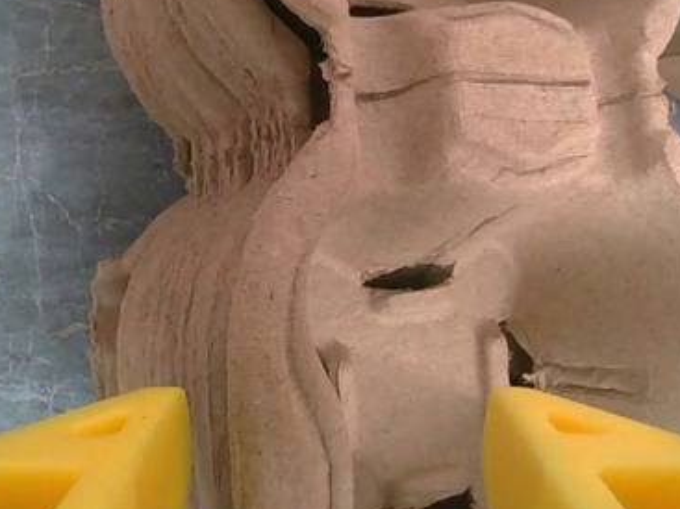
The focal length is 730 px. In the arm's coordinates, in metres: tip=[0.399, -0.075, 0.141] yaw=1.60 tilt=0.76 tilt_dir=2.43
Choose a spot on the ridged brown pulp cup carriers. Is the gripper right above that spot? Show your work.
Ridged brown pulp cup carriers: pixel (447, 169)
Going straight down, the gripper lands at: (290, 400)
Error right in the image ≈ 0.025 m
Error up in the image ≈ 0.033 m
Image right, in the arm's axes = (cos(yaw), sin(yaw)) = (cos(1.60), sin(1.60)) = (-0.029, 1.000)
Image up, in the arm's axes = (-sin(yaw), cos(yaw)) = (-1.000, -0.029)
Move = error right × image right + error up × image up = 0.025 × (-0.029, 1.000) + 0.033 × (-1.000, -0.029) = (-0.034, 0.024) m
Goal = tip + move = (0.399, -0.075) + (-0.034, 0.024) = (0.365, -0.051) m
Distance to move = √((-0.034)² + 0.024²) = 0.042 m
Lined up (within 0.02 m)? 0.042 ≥ 0.02, so no
